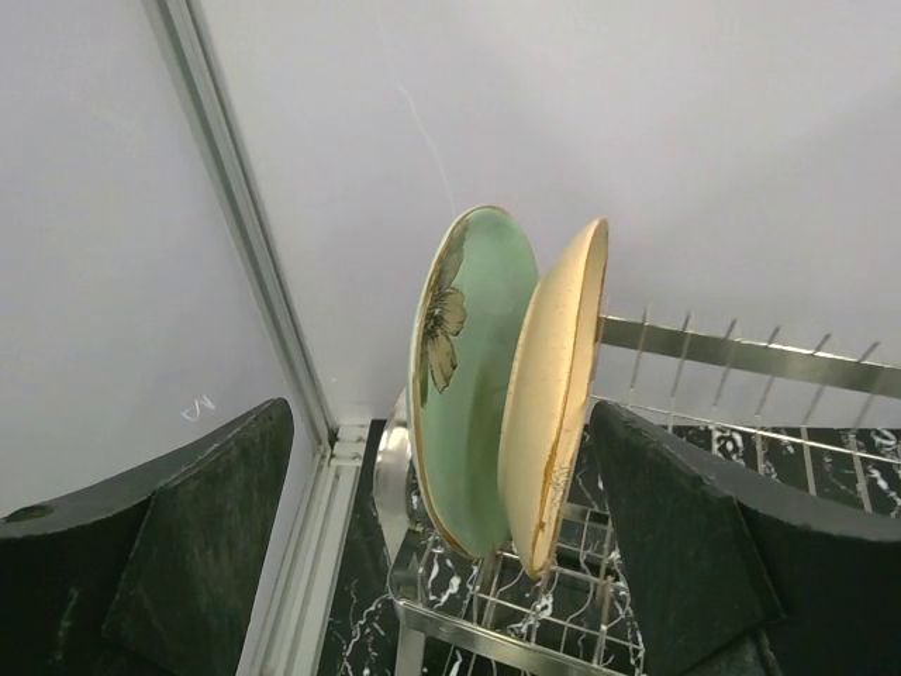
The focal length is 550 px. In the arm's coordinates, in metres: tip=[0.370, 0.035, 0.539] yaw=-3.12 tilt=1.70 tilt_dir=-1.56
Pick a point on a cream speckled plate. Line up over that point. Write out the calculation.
Cream speckled plate: at (552, 373)
Where the gripper would land: (468, 652)
Gap right in the image ≈ 0.040 m
Gap up in the image ≈ 0.059 m
Image right, in the arm's axes = (cos(yaw), sin(yaw)) = (cos(-3.12), sin(-3.12)) = (-1.000, -0.022)
Image up, in the arm's axes = (-sin(yaw), cos(yaw)) = (0.022, -1.000)
Move = gap right × image right + gap up × image up = 0.040 × (-1.000, -0.022) + 0.059 × (0.022, -1.000) = (-0.039, -0.060) m
Target = tip + move = (0.370, 0.035) + (-0.039, -0.060) = (0.331, -0.025) m
Length of the move = √((-0.039)² + (-0.060)²) = 0.072 m
Lined up to begin with (within 0.02 m)? 0.072 ≥ 0.02, so no
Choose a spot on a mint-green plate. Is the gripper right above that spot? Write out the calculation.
Mint-green plate: at (483, 275)
Where the gripper would land: (468, 652)
Gap right in the image ≈ 0.016 m
Gap up in the image ≈ 0.171 m
Image right, in the arm's axes = (cos(yaw), sin(yaw)) = (cos(-3.12), sin(-3.12)) = (-1.000, -0.022)
Image up, in the arm's axes = (-sin(yaw), cos(yaw)) = (0.022, -1.000)
Move = gap right × image right + gap up × image up = 0.016 × (-1.000, -0.022) + 0.171 × (0.022, -1.000) = (-0.012, -0.171) m
Target = tip + move = (0.370, 0.035) + (-0.012, -0.171) = (0.358, -0.136) m
Length of the move = √((-0.012)² + (-0.171)²) = 0.171 m
Lined up (within 0.02 m)? 0.171 ≥ 0.02, so no
